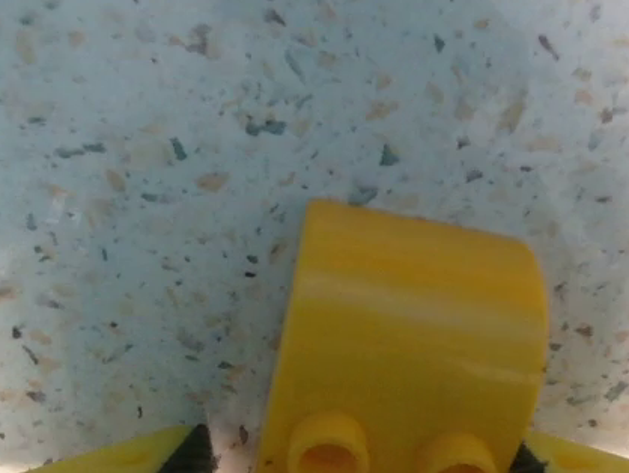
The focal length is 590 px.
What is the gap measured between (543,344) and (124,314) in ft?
0.190

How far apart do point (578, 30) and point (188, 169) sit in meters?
0.052

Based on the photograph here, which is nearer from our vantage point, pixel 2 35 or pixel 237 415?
pixel 2 35

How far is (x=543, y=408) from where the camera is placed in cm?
9.2

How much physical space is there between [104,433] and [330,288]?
51 millimetres

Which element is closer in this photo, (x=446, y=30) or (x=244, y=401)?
(x=446, y=30)

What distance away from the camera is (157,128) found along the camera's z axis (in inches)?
3.00

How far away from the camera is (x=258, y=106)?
0.075 m

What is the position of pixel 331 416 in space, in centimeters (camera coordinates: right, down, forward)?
(0.2, 2.1, 6.9)

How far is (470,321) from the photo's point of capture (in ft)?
0.226

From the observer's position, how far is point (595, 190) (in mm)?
78

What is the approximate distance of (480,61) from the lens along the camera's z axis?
7.2 cm

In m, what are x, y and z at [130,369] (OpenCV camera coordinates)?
(-0.028, 0.020, 0.090)

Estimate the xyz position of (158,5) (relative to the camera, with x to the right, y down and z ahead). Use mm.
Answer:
(-18, -27, 70)

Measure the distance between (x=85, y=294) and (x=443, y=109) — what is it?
0.185 feet

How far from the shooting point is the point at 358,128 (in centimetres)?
7.5

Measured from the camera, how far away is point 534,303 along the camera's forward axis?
0.071m

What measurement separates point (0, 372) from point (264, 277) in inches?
1.74

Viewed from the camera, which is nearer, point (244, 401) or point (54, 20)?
point (54, 20)

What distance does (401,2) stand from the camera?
70mm
